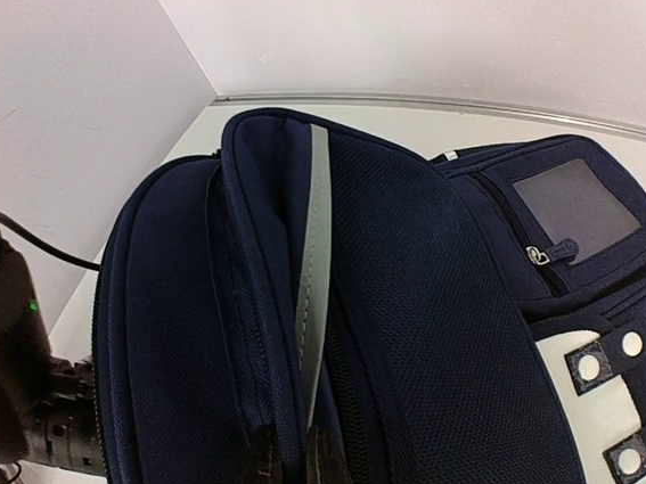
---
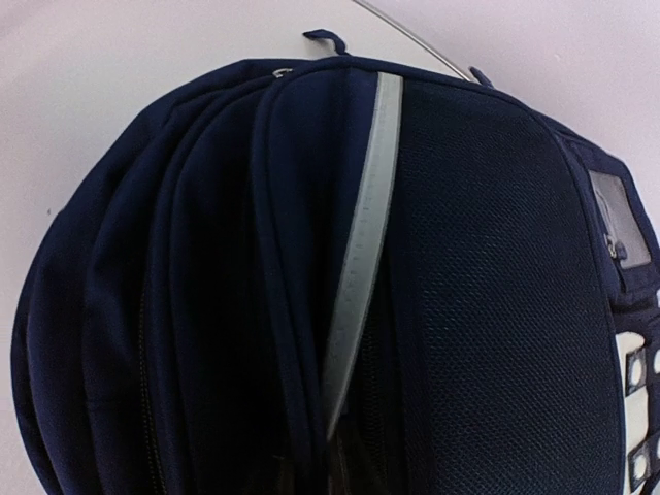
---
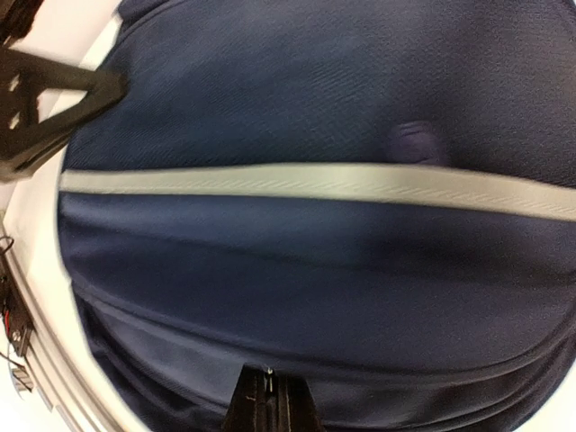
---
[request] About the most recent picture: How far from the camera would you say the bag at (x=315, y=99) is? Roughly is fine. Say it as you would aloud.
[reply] Ten centimetres
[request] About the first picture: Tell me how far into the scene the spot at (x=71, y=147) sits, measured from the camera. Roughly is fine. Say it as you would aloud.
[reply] Fifty-one centimetres
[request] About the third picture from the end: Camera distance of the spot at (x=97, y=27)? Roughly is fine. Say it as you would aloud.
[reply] Forty-nine centimetres
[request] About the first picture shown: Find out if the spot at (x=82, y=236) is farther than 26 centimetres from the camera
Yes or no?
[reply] Yes
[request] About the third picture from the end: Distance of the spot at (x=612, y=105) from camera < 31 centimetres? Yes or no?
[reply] No
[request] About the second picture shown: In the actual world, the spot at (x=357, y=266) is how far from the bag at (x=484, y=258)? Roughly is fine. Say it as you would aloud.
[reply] Five centimetres
